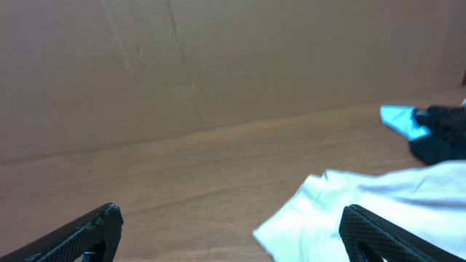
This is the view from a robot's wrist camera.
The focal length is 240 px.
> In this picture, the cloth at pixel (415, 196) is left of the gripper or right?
right
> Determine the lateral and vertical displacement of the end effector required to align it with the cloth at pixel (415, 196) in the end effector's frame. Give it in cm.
right 23.5 cm and down 13.1 cm
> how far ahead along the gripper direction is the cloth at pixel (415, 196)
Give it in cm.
16.7 cm
